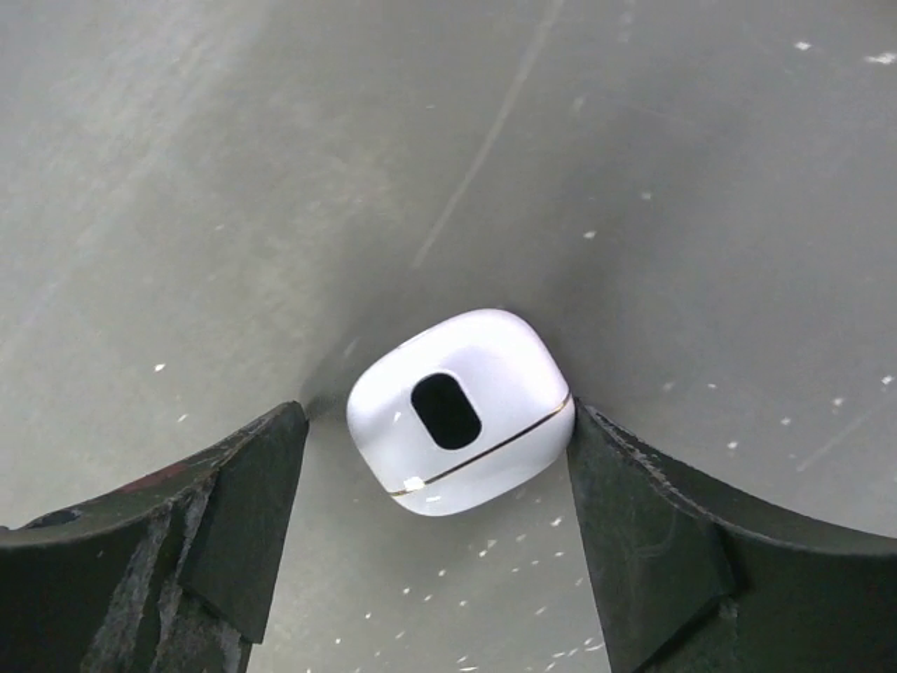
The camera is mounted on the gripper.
fingertip-to-white charging case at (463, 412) lateral offset = Right 0.7 centimetres
